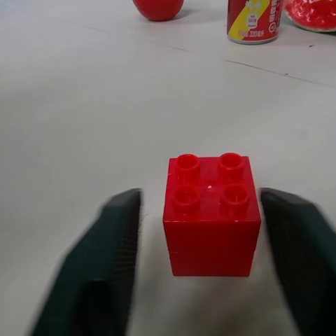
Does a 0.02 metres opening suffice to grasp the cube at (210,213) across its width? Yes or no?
no
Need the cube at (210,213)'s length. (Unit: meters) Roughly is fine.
0.05 metres
